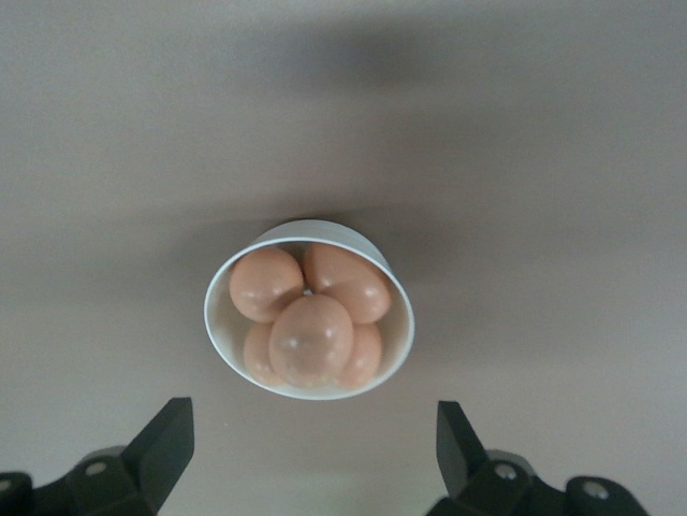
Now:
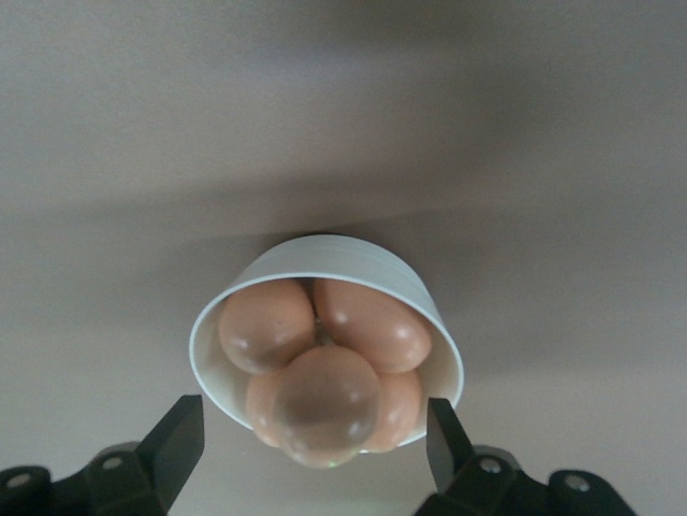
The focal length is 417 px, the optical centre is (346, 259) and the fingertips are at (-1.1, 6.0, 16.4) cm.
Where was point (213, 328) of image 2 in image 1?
[221, 290]
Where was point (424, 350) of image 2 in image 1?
[385, 306]
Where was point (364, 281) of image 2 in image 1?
[345, 245]
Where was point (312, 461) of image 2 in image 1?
[300, 381]
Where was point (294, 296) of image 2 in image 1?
[289, 260]
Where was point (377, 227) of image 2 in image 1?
[353, 216]
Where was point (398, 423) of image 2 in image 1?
[363, 368]
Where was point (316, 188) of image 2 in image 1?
[308, 183]
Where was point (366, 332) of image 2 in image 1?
[343, 286]
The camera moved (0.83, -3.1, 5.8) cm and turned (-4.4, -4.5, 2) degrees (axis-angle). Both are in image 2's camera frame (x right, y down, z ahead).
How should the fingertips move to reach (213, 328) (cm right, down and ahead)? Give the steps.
Match in image 1: (221, 290)
Lens distortion: small
Corrected for the turn = (221, 290) rotated by (4.4, 4.5, -2) degrees = (257, 261)
Parallax in y = 261 - 328 = -67 px
Pixels from centre = 261 - 259 = 2 px
Depth = (focal length × move down - pixels from centre × move ahead) / parallax = (417 × (-3.1) - 2 × 5.8) / (-67) = (-1292.7 - 11.6) / (-67) = -1304.3 / (-67) = 19.5 cm
Right of the camera = (x - centre x) × depth / focal length = (213 - 346) × 19.5 / 417 = -6.2 cm
Down from the camera = (y - centre y) × depth / focal length = (328 - 259) × 19.5 / 417 = 3.2 cm
From the fingertips = (right, down, depth) - fingertips = (-6.2, 3.2, 19.5) - (-1.1, 6.0, 16.4) = (-5.1, -2.8, 3.1) cm
If I closed now, would that point be between the fingertips? no
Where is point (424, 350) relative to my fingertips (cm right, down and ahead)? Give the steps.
Match in image 1: (385, 306)
Lens distortion: small
Corrected for the turn = (385, 306) rotated by (4.4, 4.5, -2) degrees = (419, 272)
Parallax in y = 272 - 350 = -78 px
Pixels from centre = 272 - 259 = 13 px
Depth = (focal length × move down - pixels from centre × move ahead) / parallax = (417 × (-3.1) - 13 × 5.8) / (-78) = (-1292.7 - 75.4) / (-78) = -1368.1 / (-78) = 17.5 cm
Right of the camera = (x - centre x) × depth / focal length = (424 - 346) × 17.5 / 417 = 3.3 cm
Down from the camera = (y - centre y) × depth / focal length = (350 - 259) × 17.5 / 417 = 3.8 cm
From the fingertips = (right, down, depth) - fingertips = (3.3, 3.8, 17.5) - (-1.1, 6.0, 16.4) = (4.4, -2.2, 1.1) cm
If I closed now, would that point be between the fingertips? no
